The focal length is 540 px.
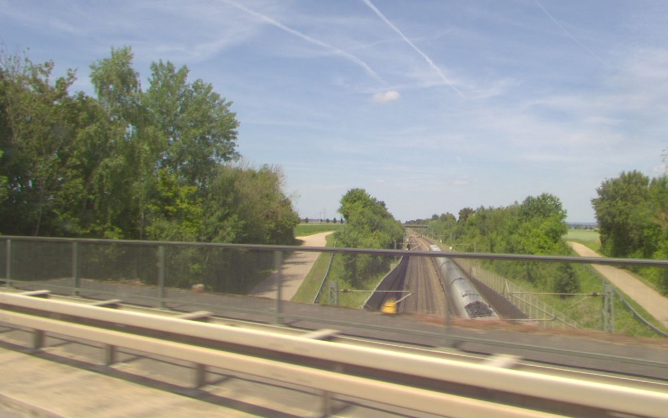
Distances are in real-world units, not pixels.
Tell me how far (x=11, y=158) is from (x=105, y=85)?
19.6 feet

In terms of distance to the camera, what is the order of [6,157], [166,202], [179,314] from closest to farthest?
[179,314]
[6,157]
[166,202]

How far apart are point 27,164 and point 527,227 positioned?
63046 mm

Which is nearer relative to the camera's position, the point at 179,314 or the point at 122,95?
the point at 179,314

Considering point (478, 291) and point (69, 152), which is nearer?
point (478, 291)

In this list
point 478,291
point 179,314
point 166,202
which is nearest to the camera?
point 478,291

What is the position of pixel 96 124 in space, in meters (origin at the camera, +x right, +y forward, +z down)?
(-10.77, 26.29, -3.71)

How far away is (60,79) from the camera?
2720 cm

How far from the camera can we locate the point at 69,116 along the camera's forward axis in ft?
88.4

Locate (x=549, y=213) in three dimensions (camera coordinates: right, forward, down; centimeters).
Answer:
(3156, 7644, 66)

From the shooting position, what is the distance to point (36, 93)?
26.7 metres

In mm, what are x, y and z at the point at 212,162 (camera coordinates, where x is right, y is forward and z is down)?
(-9946, 46726, -3693)

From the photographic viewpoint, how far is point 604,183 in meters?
59.9

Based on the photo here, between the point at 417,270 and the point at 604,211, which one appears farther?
the point at 604,211

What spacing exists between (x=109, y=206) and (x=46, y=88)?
594 centimetres

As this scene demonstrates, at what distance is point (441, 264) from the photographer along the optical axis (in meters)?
5.66

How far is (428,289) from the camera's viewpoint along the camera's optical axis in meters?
5.66

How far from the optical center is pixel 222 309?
7.99 m

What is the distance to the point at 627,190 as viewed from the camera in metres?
56.5

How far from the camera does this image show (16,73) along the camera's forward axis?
24.5m

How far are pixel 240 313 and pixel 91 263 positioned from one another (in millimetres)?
3360

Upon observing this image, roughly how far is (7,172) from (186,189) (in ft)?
62.8

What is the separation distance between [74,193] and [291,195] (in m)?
43.6
